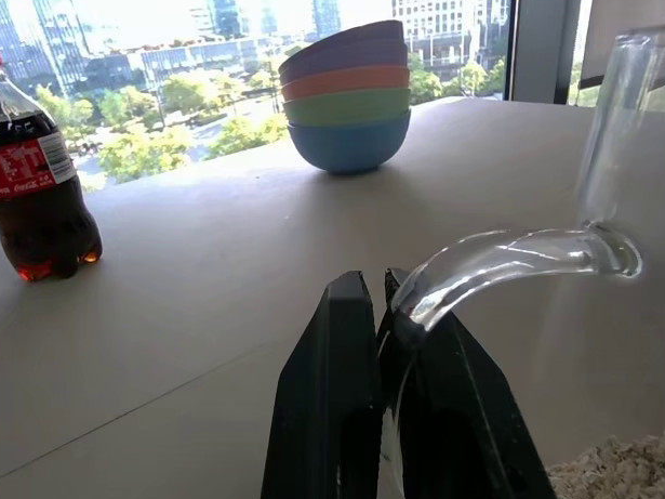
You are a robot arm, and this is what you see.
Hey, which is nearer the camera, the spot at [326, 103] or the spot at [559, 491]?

the spot at [559, 491]

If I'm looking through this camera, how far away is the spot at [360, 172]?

about 426 millimeters

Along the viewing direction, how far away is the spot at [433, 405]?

about 62 millimeters

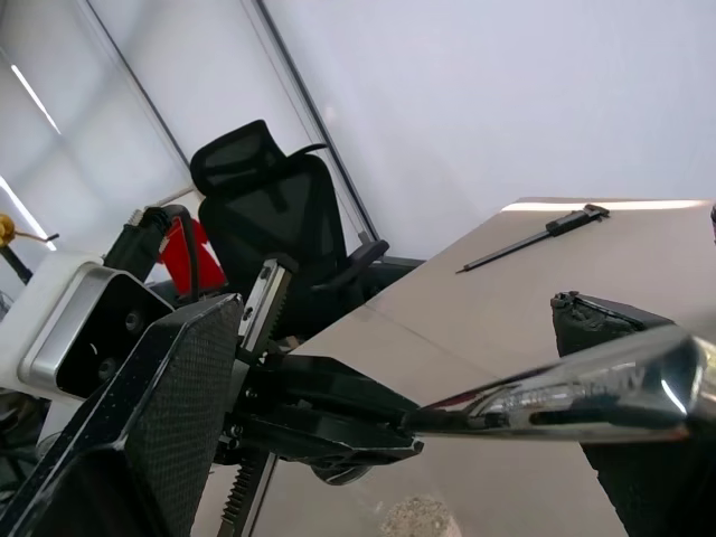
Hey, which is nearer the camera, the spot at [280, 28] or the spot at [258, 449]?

the spot at [258, 449]

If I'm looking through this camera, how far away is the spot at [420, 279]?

about 742 millimeters

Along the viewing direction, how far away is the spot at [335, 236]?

about 1073 millimeters

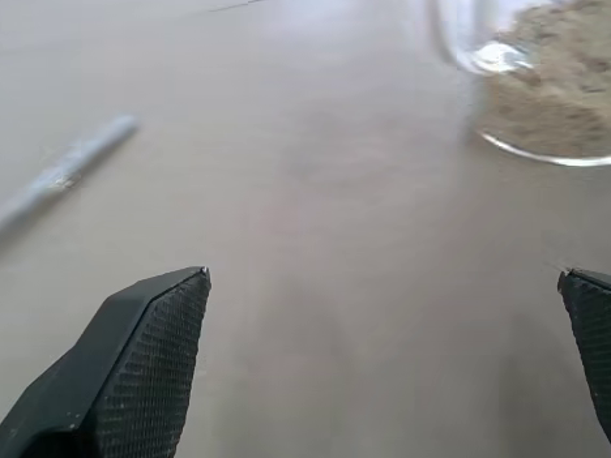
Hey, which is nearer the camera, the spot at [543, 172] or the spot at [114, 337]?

the spot at [114, 337]

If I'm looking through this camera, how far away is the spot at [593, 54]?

about 163 millimeters

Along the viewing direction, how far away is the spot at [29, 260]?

about 167 millimeters

